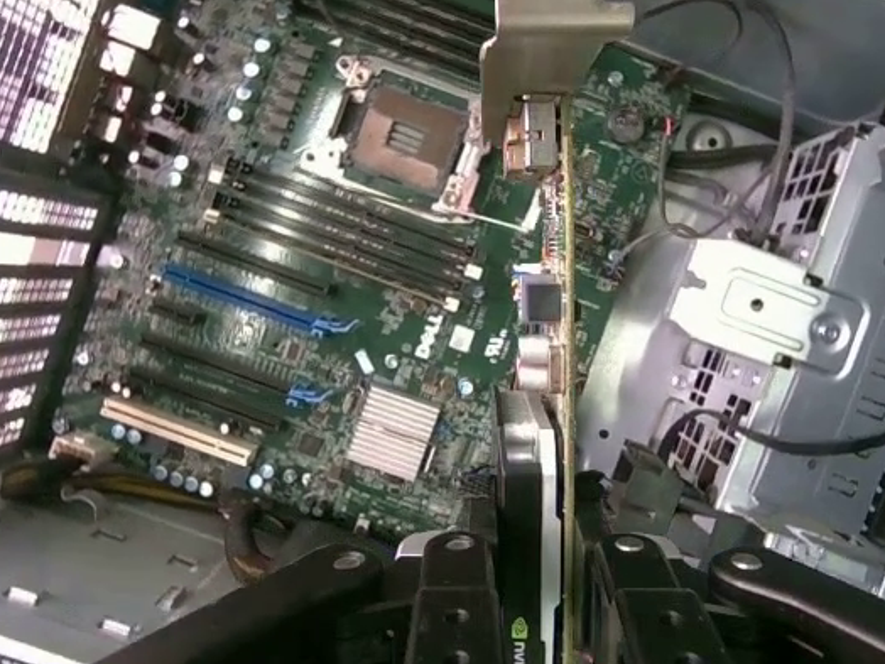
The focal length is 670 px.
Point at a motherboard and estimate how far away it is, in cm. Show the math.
Position in the image: (323, 291)
Opposite edges: (126, 165), (596, 343)
Size in pixels = √((596 − 126)² + (343 − 165)²) = 503 px
Real size ≈ 28.6 cm
Distance from the camera = focal length × real size ÷ size in pixels = 670 × 28.6 ÷ 503 = 38.1 cm
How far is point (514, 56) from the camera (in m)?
0.121
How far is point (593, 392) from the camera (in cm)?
39.8
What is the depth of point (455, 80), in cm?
37.6
